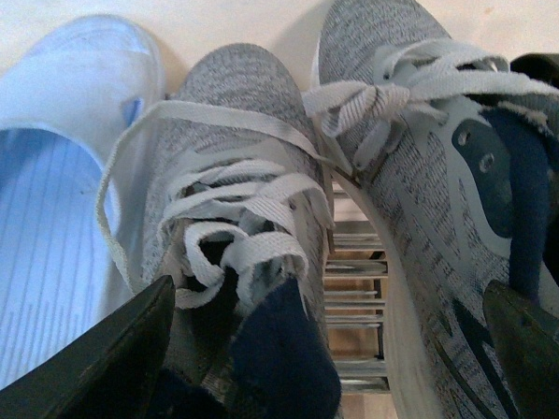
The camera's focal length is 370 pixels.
<question>How far away is the sneaker near [450, 166] from the hand's fingertips?</question>
<answer>It measures 5.6 cm.</answer>
